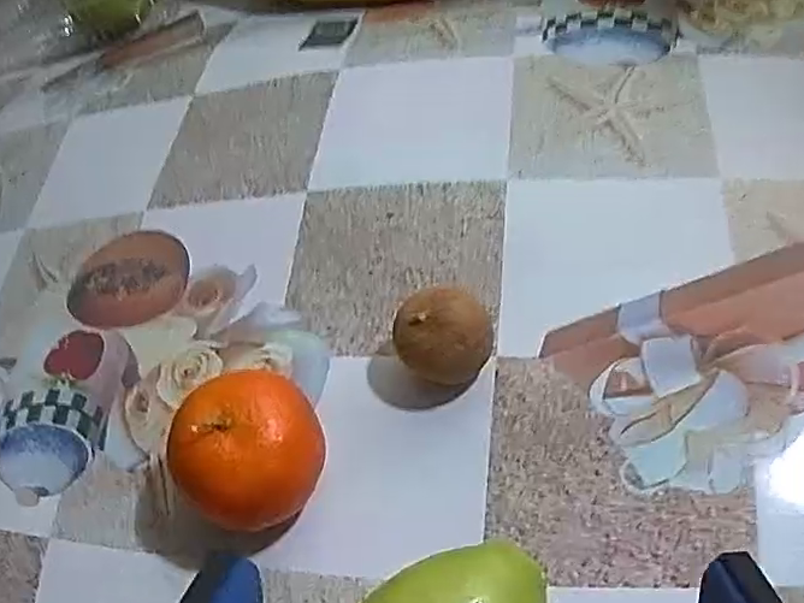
Camera-to-small brown fruit at (x=441, y=332) range, in cm? Round it. Leave out the unit.

18

